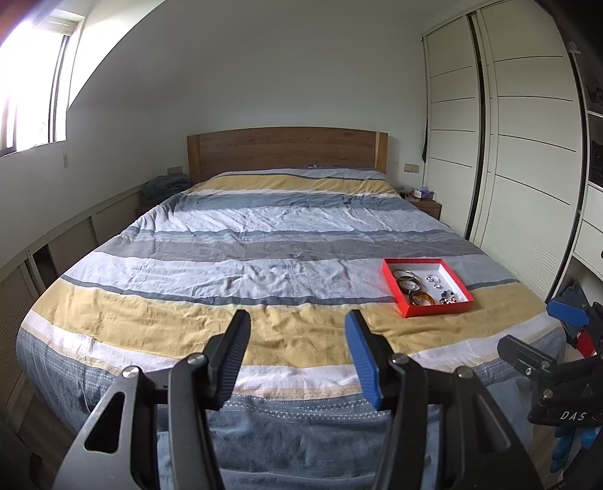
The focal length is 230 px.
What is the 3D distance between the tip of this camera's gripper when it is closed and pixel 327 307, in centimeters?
39.0

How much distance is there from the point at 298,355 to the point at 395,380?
33.6 cm

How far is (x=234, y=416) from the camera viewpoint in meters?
0.250

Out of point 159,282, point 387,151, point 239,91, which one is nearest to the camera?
point 159,282

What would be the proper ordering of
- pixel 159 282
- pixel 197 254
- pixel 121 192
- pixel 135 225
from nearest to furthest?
pixel 159 282 → pixel 197 254 → pixel 135 225 → pixel 121 192

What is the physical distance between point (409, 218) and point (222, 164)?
1.638 metres

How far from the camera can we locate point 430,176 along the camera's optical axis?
197.3 cm

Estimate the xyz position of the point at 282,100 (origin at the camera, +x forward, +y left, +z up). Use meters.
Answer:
(1.740, 0.147, 1.376)

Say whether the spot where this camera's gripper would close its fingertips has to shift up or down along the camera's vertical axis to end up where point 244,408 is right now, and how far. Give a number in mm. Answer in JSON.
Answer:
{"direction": "down", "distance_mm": 179}

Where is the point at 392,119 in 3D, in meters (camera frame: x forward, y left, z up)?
(1.837, -0.912, 1.305)

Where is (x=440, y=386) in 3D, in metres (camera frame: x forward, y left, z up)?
(0.064, -0.053, -0.049)

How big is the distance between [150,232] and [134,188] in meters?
1.221

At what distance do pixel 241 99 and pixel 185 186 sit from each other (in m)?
0.950

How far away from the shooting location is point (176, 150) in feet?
6.083

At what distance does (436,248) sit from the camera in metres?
0.773

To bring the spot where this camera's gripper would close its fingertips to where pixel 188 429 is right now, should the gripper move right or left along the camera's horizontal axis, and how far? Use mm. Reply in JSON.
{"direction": "left", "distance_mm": 30}

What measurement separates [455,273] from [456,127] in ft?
5.444

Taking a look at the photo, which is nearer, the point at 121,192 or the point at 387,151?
the point at 121,192

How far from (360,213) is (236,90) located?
162.6 centimetres

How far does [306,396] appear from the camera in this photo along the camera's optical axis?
0.982 feet

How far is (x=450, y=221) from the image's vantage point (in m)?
1.737

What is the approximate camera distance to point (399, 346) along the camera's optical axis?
1.282 ft

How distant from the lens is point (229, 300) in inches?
20.23

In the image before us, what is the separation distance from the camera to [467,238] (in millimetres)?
1530

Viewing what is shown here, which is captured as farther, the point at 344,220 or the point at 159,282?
the point at 344,220

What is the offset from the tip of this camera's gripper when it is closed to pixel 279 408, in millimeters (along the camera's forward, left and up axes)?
(149, 28, -187)

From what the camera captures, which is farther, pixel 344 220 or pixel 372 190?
pixel 372 190
